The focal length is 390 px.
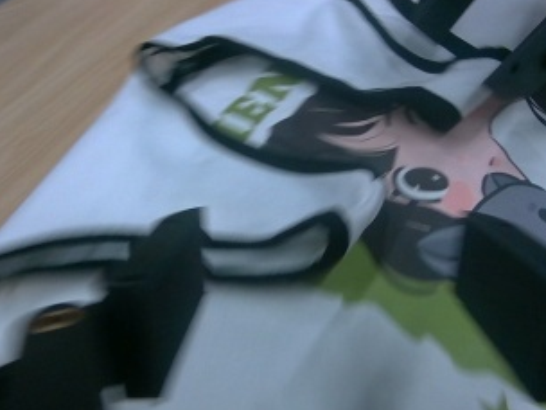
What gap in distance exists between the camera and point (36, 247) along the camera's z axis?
171 millimetres

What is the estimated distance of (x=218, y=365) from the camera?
14.2 centimetres

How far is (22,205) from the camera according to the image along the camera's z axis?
0.195 m

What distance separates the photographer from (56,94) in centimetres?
26.6

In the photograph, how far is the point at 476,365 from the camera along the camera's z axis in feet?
0.409

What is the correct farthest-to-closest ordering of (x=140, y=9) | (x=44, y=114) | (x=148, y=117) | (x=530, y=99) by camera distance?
(x=140, y=9) → (x=44, y=114) → (x=148, y=117) → (x=530, y=99)

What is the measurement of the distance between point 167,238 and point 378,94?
15.6cm

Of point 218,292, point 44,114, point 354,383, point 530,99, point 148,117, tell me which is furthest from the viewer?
point 44,114

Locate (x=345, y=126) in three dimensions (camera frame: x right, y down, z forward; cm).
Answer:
(3.7, -3.9, 19.4)

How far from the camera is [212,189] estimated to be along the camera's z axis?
0.609 feet

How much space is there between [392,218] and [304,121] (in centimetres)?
7.2

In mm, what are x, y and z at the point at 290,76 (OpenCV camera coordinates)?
(10, -74, 223)

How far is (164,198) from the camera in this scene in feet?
0.617

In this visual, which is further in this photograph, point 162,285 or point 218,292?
point 218,292

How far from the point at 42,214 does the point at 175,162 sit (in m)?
0.066

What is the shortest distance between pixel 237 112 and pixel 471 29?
0.460ft

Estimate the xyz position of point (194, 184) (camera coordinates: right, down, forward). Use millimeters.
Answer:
(-37, -10, 190)

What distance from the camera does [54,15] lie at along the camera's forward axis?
33.2 cm

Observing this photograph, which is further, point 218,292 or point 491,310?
point 218,292

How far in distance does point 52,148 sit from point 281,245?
0.538 feet

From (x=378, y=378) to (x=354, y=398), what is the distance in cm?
1.0

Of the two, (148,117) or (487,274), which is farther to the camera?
(148,117)

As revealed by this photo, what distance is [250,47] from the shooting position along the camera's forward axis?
0.774 ft
